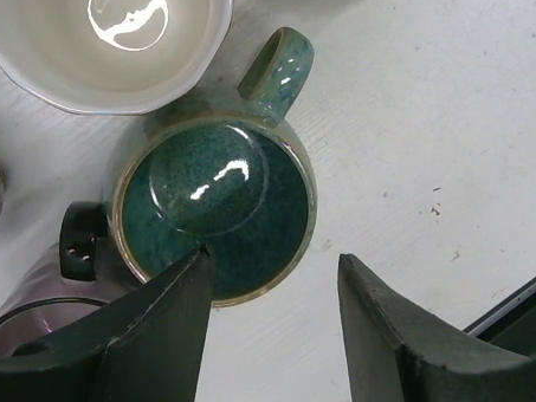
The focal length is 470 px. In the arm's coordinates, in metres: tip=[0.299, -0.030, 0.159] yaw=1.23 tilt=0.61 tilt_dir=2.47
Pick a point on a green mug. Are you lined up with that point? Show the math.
Green mug: pixel (214, 209)
Where the gripper would land, going straight down: (232, 166)
Gap right in the image ≈ -0.012 m
Gap up in the image ≈ -0.026 m
Image right, in the arm's axes = (cos(yaw), sin(yaw)) = (cos(1.23), sin(1.23)) = (0.334, 0.942)
Image up, in the arm's axes = (-sin(yaw), cos(yaw)) = (-0.942, 0.334)
Move = gap right * image right + gap up * image up = -0.012 * (0.334, 0.942) + (-0.026) * (-0.942, 0.334) = (0.020, -0.020) m
New position = tip + move = (0.299, -0.030) + (0.020, -0.020) = (0.319, -0.050) m
Length of the move = sqrt(0.020^2 + (-0.020)^2) = 0.028 m
Lined up (within 0.02 m)? 0.028 >= 0.02, so no
